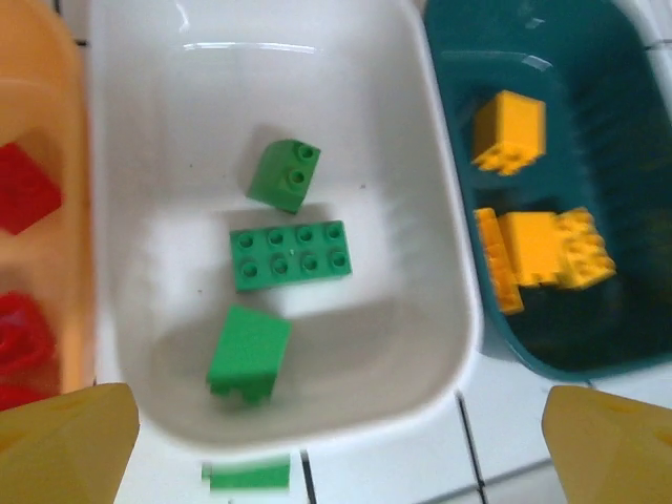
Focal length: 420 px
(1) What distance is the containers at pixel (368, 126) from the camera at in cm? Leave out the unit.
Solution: 27.2
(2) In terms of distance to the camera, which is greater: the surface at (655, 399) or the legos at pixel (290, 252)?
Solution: surface at (655, 399)
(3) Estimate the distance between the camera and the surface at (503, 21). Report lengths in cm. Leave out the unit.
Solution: 27.8
